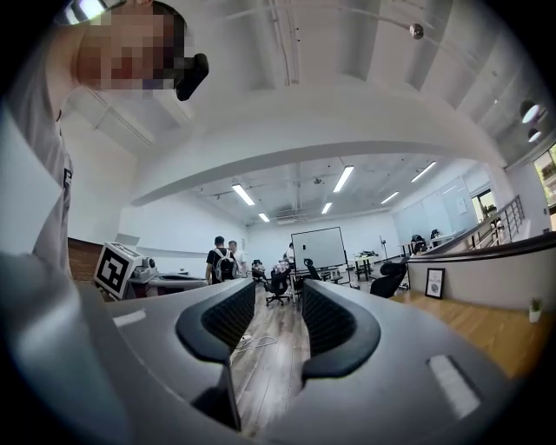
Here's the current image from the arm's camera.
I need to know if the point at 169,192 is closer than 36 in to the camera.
no
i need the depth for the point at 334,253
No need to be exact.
about 291 cm
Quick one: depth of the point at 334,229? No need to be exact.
about 306 cm
